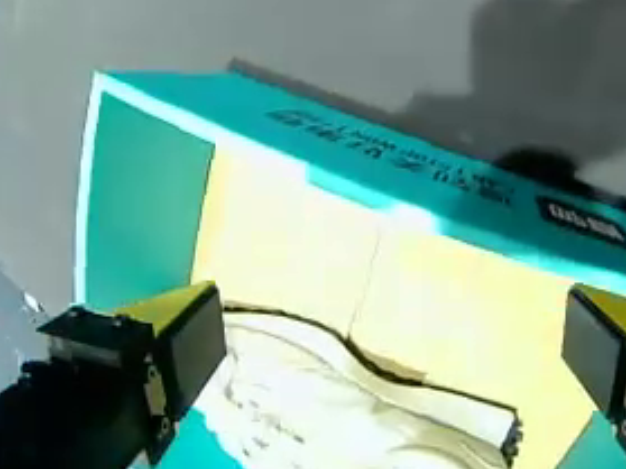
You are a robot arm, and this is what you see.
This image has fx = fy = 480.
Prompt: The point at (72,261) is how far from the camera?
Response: 19.2 inches.

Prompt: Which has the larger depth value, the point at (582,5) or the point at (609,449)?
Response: The point at (609,449).

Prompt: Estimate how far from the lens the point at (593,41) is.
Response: 9.7 inches.

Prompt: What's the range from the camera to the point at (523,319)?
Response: 12.6 inches.

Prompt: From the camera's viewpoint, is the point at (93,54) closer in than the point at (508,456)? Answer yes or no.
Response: No.

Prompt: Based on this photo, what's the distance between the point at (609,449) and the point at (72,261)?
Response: 21.0 inches.

